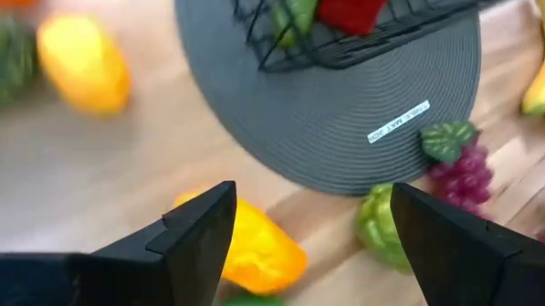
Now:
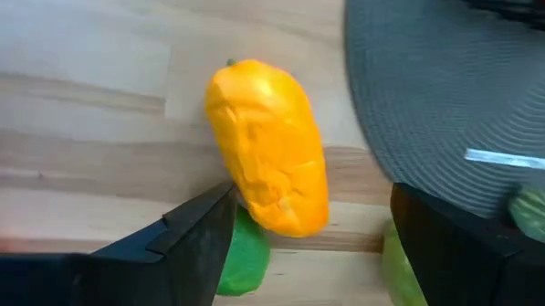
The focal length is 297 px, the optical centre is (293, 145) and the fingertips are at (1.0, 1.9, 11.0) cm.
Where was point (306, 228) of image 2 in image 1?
[290, 273]
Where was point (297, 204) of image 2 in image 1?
[272, 263]
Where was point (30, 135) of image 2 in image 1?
out of view
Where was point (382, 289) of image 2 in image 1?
[389, 268]
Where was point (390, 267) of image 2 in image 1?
[377, 250]
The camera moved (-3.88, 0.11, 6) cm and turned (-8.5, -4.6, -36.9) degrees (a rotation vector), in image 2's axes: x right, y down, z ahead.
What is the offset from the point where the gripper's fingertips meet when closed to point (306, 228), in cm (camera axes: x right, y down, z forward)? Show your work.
Match in image 1: (290, 273)
Lens distortion: small
With the camera's turn undone = (290, 273) rotated by (8.5, 4.6, 36.9) degrees = (253, 207)
Parallax in x = 253 - 306 = -53 px
Pixels from centre = 253 - 293 = -40 px
Depth = (focal length * move right - pixels from centre * move ahead) / parallax = (297 * (-3.88) - (-40) * 6) / (-53) = (-1152.36 - (-240)) / (-53) = -912.36 / (-53) = 17.2 cm
Right of the camera = (x - centre x) * depth / focal length = (306 - 293) * 17.2 / 297 = 0.8 cm
Down from the camera = (y - centre y) * depth / focal length = (228 - 145) * 17.2 / 297 = 4.8 cm
Offset = (right, down, depth) - fingertips = (0.8, 4.8, 17.2) - (1.0, 1.9, 11.0) = (-0.2, 2.9, 6.2) cm
Would the fingertips close on that exact spot? no
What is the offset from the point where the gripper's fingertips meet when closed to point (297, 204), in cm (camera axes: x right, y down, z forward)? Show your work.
Match in image 1: (272, 263)
Lens distortion: small
With the camera's turn undone = (272, 263) rotated by (8.5, 4.6, 36.9) degrees = (245, 190)
Parallax in x = 245 - 297 = -52 px
Pixels from centre = 245 - 293 = -48 px
Depth = (focal length * move right - pixels from centre * move ahead) / parallax = (297 * (-3.88) - (-48) * 6) / (-52) = (-1152.36 - (-288)) / (-52) = -864.36 / (-52) = 16.6 cm
Right of the camera = (x - centre x) * depth / focal length = (297 - 293) * 16.6 / 297 = 0.2 cm
Down from the camera = (y - centre y) * depth / focal length = (204 - 145) * 16.6 / 297 = 3.3 cm
Offset = (right, down, depth) - fingertips = (0.2, 3.3, 16.6) - (1.0, 1.9, 11.0) = (-0.8, 1.4, 5.6) cm
Would the fingertips close on that exact spot? no
